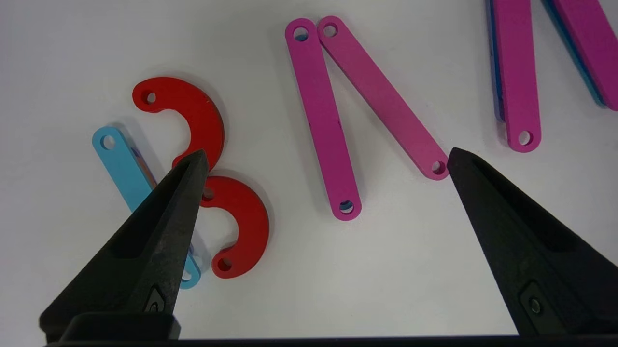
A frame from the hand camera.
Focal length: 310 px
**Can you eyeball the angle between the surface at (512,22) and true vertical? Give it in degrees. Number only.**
87

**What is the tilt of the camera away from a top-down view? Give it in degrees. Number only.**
8

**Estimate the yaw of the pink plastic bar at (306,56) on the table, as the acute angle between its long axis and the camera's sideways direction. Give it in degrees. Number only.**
75

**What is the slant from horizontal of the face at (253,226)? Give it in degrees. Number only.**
1

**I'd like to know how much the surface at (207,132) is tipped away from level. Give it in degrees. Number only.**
1

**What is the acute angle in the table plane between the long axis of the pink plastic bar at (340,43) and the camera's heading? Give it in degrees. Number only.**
41

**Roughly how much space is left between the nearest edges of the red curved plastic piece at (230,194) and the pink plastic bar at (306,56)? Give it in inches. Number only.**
1.7

